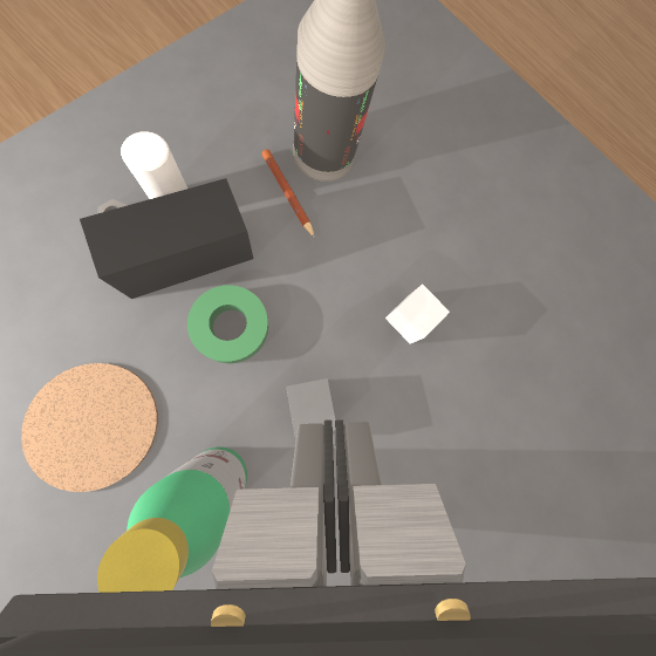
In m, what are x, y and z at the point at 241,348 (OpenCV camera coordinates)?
(-0.074, 0.018, 0.290)

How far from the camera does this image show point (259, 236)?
0.333 meters

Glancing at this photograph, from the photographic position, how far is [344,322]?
326 millimetres

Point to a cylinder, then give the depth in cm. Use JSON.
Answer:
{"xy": [152, 164], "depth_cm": 25.4}

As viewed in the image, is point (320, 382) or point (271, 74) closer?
point (320, 382)

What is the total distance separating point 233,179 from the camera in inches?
13.43

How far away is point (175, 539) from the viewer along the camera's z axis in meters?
0.138

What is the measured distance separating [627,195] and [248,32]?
1.559ft

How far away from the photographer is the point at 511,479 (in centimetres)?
31.6

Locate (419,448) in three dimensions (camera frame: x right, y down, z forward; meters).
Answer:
(0.084, 0.110, 0.311)

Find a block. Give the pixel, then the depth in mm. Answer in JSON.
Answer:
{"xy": [311, 403], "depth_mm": 277}

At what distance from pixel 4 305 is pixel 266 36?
383 millimetres

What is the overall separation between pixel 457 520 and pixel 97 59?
1.512 metres

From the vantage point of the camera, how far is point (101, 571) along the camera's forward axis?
0.427 feet

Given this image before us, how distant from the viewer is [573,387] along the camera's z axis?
1.123ft

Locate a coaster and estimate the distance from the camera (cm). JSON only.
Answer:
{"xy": [89, 426], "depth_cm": 27.7}

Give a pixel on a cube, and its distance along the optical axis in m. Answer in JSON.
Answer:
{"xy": [417, 314], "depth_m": 0.299}

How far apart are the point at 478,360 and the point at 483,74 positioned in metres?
0.348

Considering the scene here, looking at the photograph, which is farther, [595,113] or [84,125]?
[595,113]

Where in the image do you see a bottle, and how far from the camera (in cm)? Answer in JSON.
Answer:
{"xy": [175, 525], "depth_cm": 14.6}

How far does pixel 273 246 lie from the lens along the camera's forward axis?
33.2 cm

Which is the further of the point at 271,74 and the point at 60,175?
the point at 271,74
